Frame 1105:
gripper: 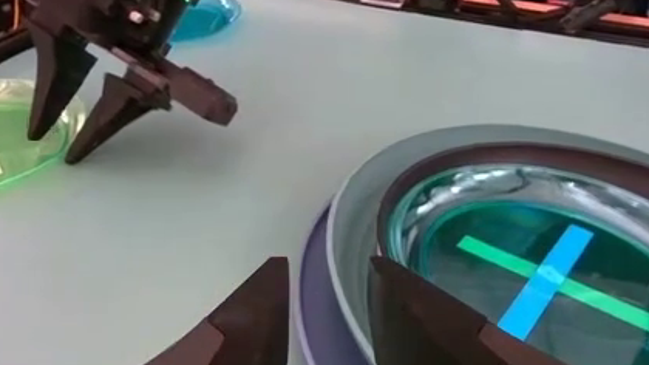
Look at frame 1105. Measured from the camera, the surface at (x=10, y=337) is 0.22m away.
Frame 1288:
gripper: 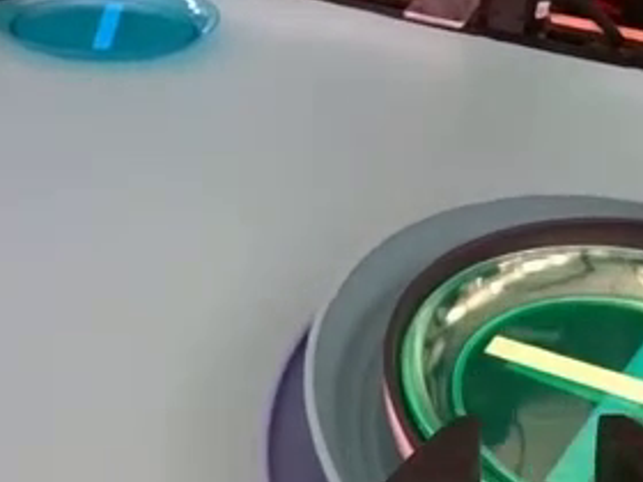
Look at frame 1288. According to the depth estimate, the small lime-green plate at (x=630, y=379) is 0.25m from the camera.
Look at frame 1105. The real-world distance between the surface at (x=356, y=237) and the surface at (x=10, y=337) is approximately 0.17m.
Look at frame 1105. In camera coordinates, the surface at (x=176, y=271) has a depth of 0.26m.
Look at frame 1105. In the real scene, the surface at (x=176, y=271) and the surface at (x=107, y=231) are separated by 0.05m, point to point.
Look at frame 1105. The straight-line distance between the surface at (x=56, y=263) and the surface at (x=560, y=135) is 0.30m.
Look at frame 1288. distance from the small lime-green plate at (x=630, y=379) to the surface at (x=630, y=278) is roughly 0.05m
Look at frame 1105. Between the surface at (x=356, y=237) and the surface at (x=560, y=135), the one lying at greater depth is the surface at (x=560, y=135).
